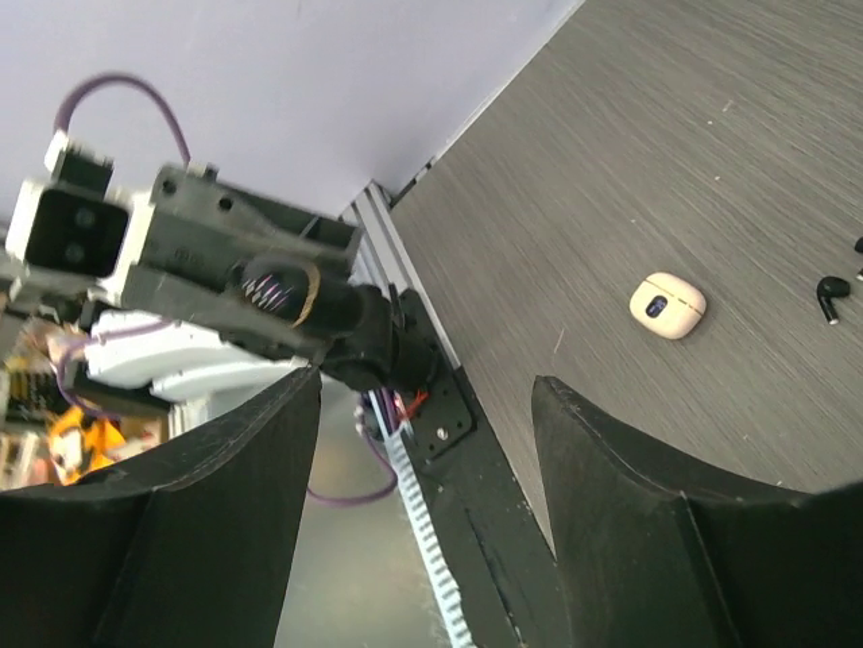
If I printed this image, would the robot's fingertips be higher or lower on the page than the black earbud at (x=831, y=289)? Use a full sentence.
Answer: The robot's fingertips are lower in the image.
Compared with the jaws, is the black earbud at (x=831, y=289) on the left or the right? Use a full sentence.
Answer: Compared with the jaws, the black earbud at (x=831, y=289) is off to the right.
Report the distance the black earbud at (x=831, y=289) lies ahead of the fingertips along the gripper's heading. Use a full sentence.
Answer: Along where the gripper points, the separation between its tips and the black earbud at (x=831, y=289) is 16 centimeters.
